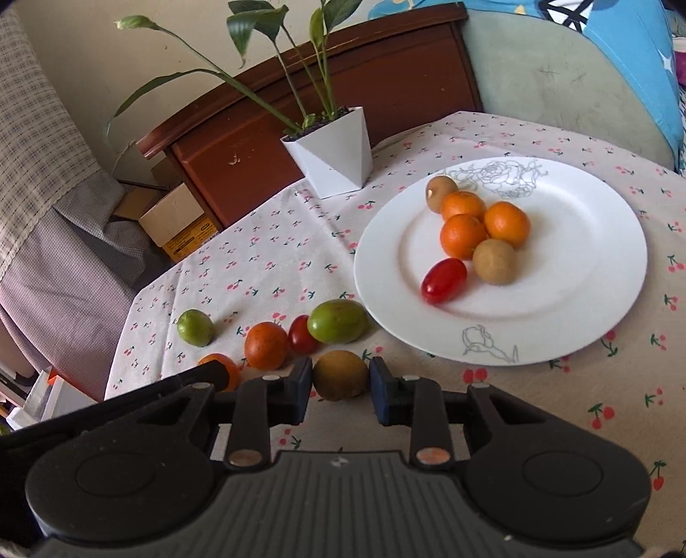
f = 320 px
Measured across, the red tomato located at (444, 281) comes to 2.1 cm.
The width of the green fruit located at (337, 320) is 3.6 cm.
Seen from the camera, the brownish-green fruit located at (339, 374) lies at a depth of 13.4 cm.
